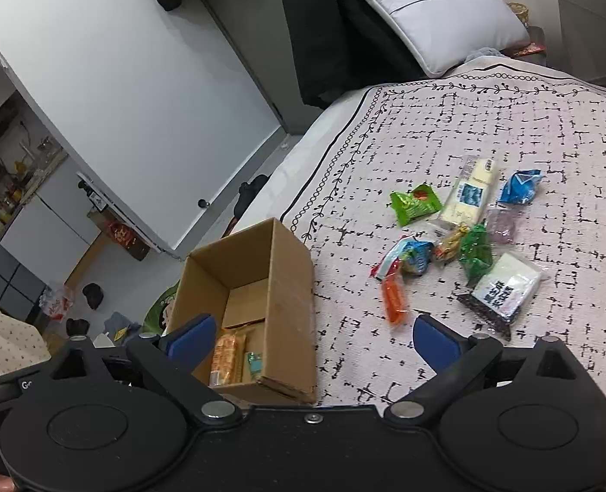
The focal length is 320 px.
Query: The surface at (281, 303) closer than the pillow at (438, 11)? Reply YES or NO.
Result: YES
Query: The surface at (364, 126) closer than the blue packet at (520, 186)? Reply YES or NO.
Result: NO
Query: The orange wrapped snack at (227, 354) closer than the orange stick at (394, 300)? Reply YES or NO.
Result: NO
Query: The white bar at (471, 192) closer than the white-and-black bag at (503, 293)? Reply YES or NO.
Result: NO
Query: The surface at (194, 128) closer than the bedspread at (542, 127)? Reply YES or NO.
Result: NO
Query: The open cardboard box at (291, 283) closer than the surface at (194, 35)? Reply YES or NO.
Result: YES
